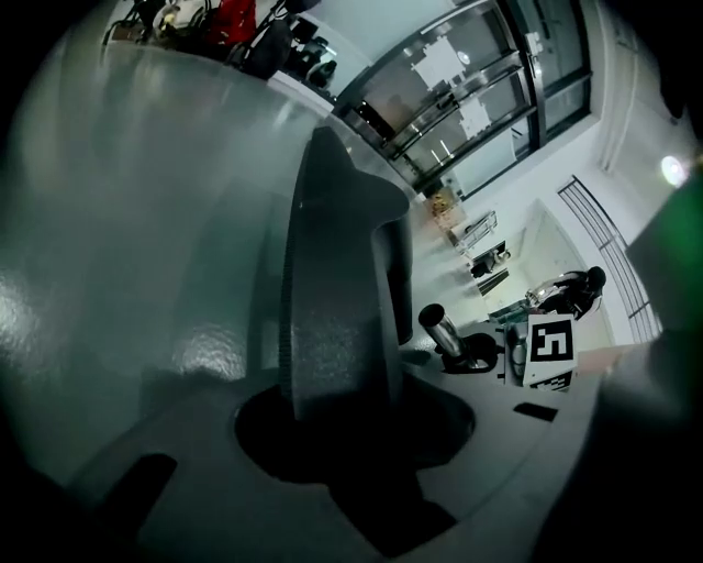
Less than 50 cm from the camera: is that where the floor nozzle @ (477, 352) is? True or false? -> True
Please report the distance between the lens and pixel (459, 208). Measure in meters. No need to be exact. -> ~2.17 m
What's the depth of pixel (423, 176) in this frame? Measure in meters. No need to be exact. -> ~2.15 m
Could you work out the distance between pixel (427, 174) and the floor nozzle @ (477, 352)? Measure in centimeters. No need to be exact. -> ~273 cm
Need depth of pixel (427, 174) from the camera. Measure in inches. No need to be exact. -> ~83 in
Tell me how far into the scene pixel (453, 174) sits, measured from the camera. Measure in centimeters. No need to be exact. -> ~215 cm
